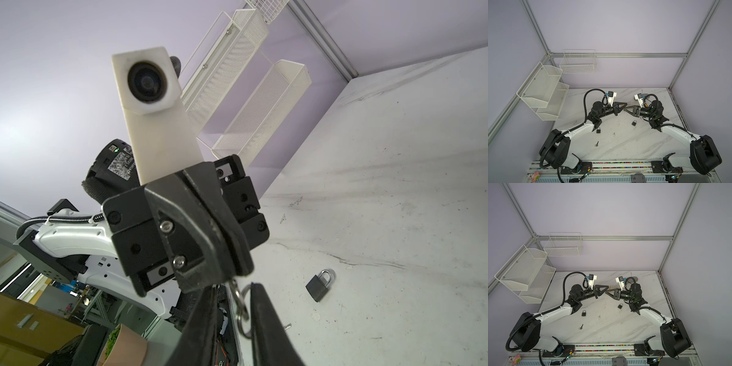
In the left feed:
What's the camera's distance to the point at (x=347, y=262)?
I'd estimate 36.4cm.
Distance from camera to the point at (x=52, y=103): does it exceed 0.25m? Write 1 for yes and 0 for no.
1
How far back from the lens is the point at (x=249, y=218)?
15.3cm from the camera.
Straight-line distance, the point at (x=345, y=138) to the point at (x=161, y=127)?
My estimate is 52.8cm.
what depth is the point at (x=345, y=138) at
Roughly 55.0cm from the viewpoint.
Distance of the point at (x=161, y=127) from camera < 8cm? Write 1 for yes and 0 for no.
0
